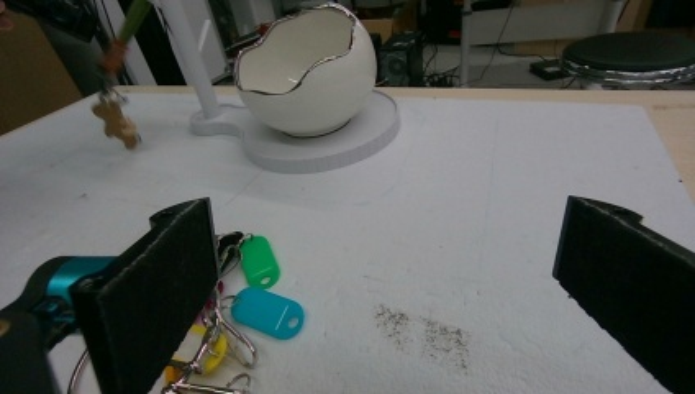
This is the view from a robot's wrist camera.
Can you tell me whether the green tag located at [259, 263] or the blue tag located at [264, 311] is closer to the camera?
A: the green tag
B: the blue tag
Answer:
B
What is the distance between the camera and the bowl?
A: 0.154m
B: 0.560m
C: 0.080m
D: 0.293m
Answer:
D
is the bowl thinner than 0.2m across
A: Yes
B: No
Answer:
A
Please give distance of the green tag located at [259, 263] from the blue tag located at [264, 311].
A: 0.054m
B: 0.039m
Answer:
B
What's the blue tag located at [264, 311]'s width in metres?
Answer:
0.020m
